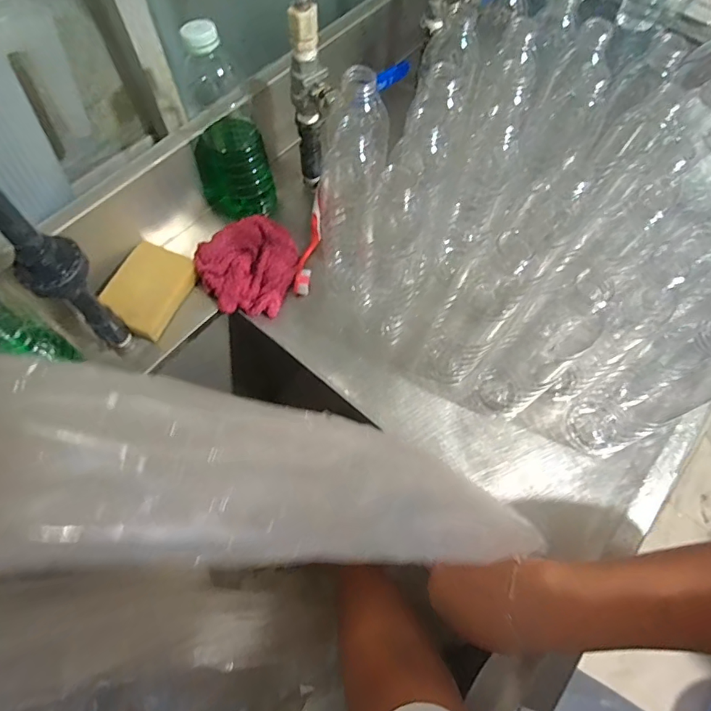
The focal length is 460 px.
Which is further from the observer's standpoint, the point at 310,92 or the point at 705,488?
the point at 705,488

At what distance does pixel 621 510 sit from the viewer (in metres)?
0.443

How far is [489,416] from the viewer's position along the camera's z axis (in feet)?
1.594

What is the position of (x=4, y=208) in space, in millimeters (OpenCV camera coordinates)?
(-245, -103, 318)

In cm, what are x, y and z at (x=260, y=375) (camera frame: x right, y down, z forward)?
(-12.2, 2.6, 58.6)

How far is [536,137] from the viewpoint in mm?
482

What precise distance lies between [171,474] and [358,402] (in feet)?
1.089

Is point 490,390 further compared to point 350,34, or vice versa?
point 350,34

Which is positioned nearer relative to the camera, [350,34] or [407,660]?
[407,660]

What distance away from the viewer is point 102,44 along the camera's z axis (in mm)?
500

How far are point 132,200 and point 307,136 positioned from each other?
0.713ft

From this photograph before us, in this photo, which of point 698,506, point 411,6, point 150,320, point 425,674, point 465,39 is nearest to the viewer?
point 425,674

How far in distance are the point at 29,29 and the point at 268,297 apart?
0.979 ft

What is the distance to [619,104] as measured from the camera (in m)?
0.472

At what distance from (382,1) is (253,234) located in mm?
385

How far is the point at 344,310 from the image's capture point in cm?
53.3

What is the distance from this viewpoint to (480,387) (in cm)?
50.0

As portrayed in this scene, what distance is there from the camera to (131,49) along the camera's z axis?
1.604ft

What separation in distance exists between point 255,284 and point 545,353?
1.080 ft

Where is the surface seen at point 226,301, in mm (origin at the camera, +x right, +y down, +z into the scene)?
(-144, -61, 513)

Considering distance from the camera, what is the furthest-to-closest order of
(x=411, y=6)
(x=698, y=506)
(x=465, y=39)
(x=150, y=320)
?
(x=698, y=506)
(x=411, y=6)
(x=150, y=320)
(x=465, y=39)

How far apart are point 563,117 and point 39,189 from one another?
504 mm

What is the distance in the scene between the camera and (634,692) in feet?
3.350
